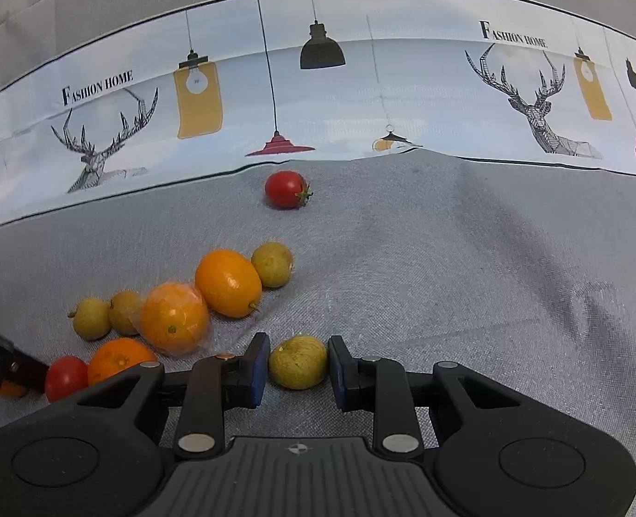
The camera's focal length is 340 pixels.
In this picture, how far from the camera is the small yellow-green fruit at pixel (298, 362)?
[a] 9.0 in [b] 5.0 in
b
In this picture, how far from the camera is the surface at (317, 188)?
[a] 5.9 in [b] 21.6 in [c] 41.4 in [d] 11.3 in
d
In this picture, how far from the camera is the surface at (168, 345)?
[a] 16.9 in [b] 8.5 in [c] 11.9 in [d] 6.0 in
d
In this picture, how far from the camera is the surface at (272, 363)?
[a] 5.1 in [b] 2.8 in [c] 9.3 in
a
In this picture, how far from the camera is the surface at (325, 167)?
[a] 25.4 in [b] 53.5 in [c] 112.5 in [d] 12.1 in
d
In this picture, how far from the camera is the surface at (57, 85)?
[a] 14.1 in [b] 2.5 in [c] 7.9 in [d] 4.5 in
a
